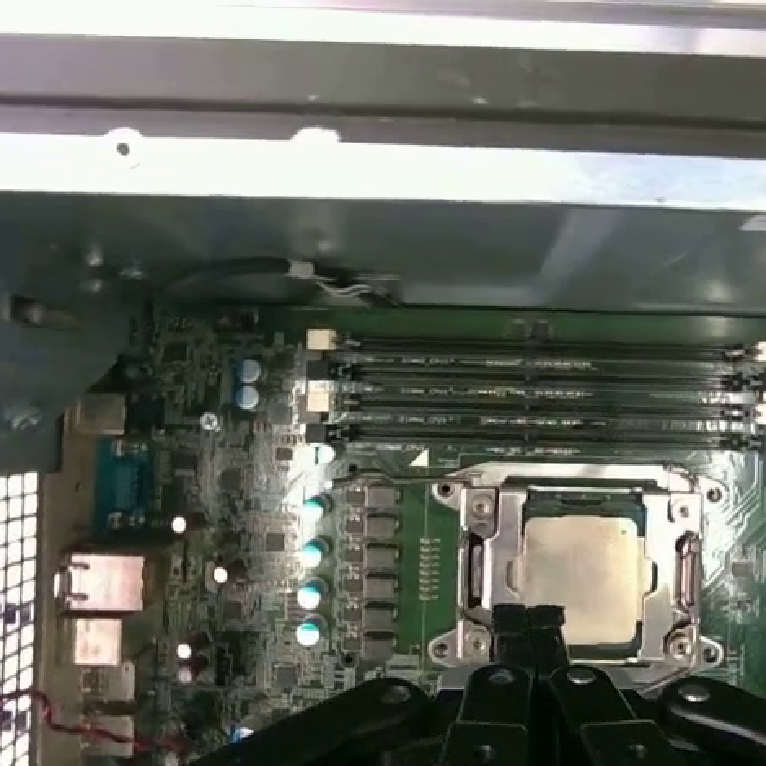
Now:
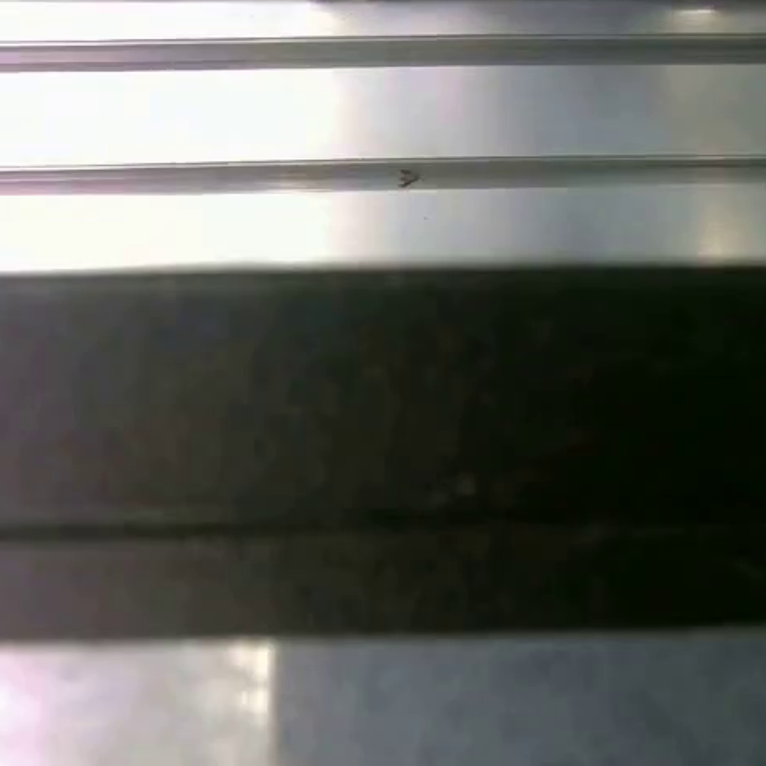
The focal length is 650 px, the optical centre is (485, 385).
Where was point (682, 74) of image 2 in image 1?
[755, 37]
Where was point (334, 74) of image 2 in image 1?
[482, 24]
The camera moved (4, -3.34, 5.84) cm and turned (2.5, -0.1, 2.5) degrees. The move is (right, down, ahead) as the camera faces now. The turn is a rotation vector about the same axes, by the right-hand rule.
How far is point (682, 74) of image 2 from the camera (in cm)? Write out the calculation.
Match in image 1: (755, 37)
Lens distortion: small
With the camera's turn undone = (755, 37) rotated by (-2.5, 0.1, -2.5) degrees = (736, 61)
Shift in x = 736 - 682 = 54 px
Pixels from centre = 736 - 485 = 251 px
Depth = (focal length × move right - pixels from centre × move ahead) / shift = (650 × 4 - 251 × 5.84) / 54 = (2600 - 1465.84) / 54 = 1134.16 / 54 = 21.0 cm
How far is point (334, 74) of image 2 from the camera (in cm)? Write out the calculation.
Match in image 1: (482, 24)
Lens distortion: small
With the camera's turn undone = (482, 24) rotated by (-2.5, 0.1, -2.5) degrees = (468, 61)
Shift in x = 468 - 334 = 134 px
Pixels from centre = 468 - 485 = -17 px
Depth = (focal length × move right - pixels from centre × move ahead) / shift = (650 × 4 - (-17) × 5.84) / 134 = (2600 - (-99.28)) / 134 = 2699.28 / 134 = 20.1 cm
